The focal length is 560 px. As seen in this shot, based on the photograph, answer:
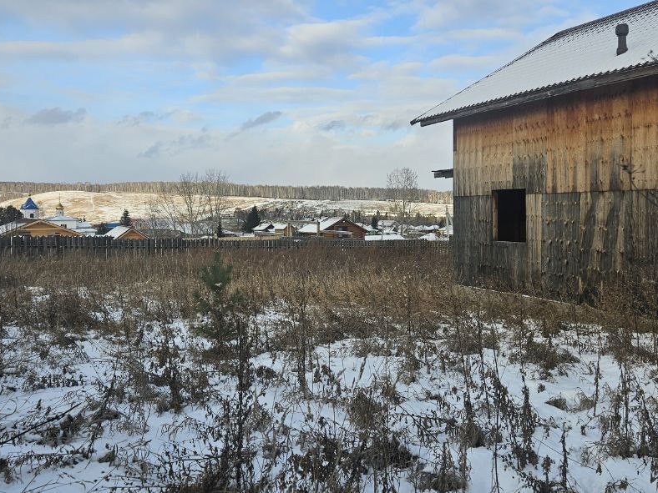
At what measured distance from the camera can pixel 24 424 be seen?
14.2 feet

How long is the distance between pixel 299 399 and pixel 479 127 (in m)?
7.68

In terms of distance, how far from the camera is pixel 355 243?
86.4ft

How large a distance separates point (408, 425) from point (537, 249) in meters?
6.17

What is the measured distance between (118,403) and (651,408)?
185 inches

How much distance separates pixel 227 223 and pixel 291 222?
1233cm

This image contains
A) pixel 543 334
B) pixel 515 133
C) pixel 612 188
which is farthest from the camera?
pixel 515 133

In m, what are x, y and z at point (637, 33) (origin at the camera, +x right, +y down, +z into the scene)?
(5.14, -3.55, 9.42)

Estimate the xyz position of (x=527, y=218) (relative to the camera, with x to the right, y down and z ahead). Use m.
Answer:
(3.57, -0.50, 10.13)

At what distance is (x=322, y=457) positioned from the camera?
3.73 m

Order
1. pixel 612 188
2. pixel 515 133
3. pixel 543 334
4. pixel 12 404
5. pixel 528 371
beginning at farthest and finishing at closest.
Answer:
1. pixel 515 133
2. pixel 612 188
3. pixel 543 334
4. pixel 528 371
5. pixel 12 404

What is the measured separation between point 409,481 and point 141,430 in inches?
87.0

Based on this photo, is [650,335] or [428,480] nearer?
[428,480]

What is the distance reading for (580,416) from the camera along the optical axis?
4850 millimetres

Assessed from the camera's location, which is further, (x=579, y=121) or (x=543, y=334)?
(x=579, y=121)

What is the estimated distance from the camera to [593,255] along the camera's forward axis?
29.0 feet

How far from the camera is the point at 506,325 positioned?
8.10 metres

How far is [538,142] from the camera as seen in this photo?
975cm

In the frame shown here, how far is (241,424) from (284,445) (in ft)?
2.12

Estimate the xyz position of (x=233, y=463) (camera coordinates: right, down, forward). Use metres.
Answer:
(-0.57, 1.30, 3.31)

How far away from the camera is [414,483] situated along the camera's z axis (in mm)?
3605

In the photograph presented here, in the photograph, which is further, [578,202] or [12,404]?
[578,202]

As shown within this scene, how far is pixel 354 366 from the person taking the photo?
6.14 metres
